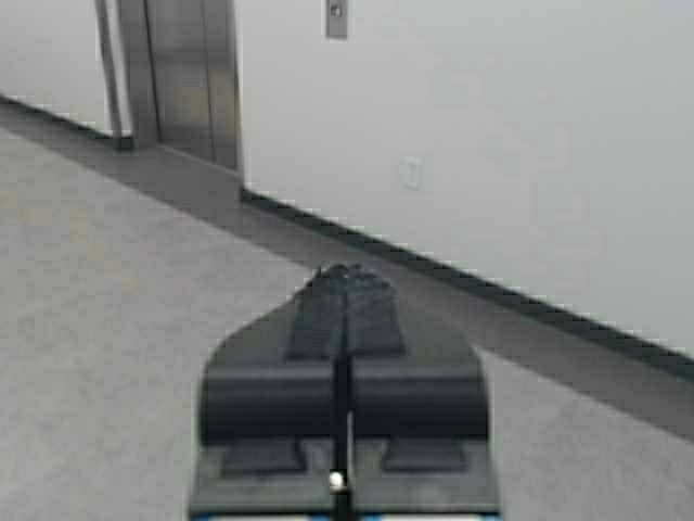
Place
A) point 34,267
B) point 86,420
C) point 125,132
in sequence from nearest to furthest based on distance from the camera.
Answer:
1. point 86,420
2. point 34,267
3. point 125,132

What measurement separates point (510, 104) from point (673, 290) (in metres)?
0.773

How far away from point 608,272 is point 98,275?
183.1cm

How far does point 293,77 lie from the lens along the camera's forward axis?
2957 mm

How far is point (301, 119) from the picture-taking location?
299.1cm

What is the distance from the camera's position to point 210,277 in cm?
266.8

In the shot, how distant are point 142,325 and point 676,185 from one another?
172.2cm

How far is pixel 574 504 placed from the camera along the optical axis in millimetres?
1679

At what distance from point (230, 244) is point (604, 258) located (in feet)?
4.915

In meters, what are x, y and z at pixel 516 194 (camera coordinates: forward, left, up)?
(2.385, -0.489, 0.175)

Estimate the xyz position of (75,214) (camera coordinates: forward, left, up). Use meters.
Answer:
(3.174, 1.328, 0.145)

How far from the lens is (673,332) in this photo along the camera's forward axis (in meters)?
2.148

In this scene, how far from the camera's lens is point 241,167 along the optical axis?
3359 mm

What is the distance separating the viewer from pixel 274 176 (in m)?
3.218

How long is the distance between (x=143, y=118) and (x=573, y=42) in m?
2.770

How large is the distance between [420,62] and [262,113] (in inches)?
36.64

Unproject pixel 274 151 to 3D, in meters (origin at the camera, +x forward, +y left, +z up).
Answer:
(3.170, 0.433, 0.426)

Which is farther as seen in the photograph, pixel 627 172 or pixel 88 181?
pixel 88 181

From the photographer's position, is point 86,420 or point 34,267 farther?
point 34,267

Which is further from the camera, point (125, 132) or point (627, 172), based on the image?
point (125, 132)

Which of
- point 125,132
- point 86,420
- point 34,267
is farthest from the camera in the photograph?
point 125,132

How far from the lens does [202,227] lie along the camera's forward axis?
10.099 feet

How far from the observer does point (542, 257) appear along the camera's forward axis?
2.386 metres
